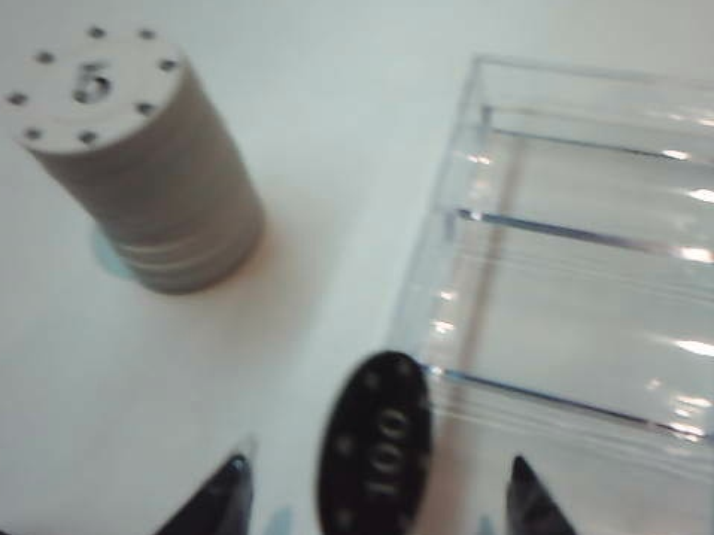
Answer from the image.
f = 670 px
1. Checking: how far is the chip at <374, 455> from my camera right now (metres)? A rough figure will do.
0.12
